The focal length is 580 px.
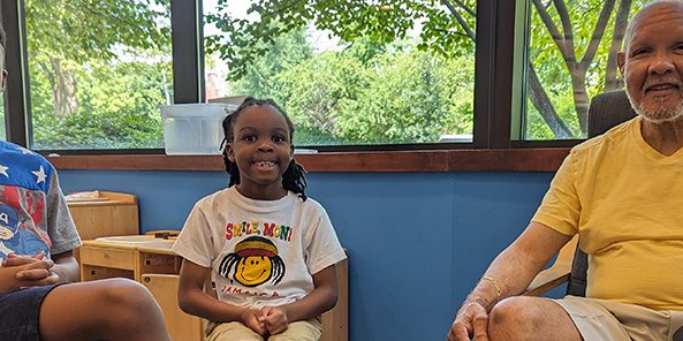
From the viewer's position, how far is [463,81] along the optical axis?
1.99m

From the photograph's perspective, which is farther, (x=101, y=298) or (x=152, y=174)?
(x=152, y=174)

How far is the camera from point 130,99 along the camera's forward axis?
9.51 ft

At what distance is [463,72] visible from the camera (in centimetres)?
199

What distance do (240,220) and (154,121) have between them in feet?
5.28

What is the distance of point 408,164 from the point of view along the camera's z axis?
1.82 meters

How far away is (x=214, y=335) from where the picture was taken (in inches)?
48.9

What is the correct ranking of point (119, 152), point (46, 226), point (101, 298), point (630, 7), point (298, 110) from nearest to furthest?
point (101, 298) < point (46, 226) < point (630, 7) < point (298, 110) < point (119, 152)

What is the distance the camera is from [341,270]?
196 centimetres

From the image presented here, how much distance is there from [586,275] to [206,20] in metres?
1.97

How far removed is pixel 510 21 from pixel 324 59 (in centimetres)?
76

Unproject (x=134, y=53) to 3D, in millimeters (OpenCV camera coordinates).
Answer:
(-1019, -573, 2877)

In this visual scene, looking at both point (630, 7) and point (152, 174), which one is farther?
point (152, 174)

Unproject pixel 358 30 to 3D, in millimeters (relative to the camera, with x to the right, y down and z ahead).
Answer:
(65, -529, 2226)

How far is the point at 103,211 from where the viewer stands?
2.49 meters

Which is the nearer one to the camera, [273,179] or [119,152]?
[273,179]

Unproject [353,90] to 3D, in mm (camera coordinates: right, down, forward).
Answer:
(44, -307, 2249)

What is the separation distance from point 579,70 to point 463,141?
42 centimetres

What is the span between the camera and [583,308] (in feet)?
3.47

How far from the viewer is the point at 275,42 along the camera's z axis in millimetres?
2455

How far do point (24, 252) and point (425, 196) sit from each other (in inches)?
45.0

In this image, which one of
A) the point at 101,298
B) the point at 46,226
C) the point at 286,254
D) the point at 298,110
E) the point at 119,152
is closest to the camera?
the point at 101,298

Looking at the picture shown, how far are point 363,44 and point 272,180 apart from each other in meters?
1.00
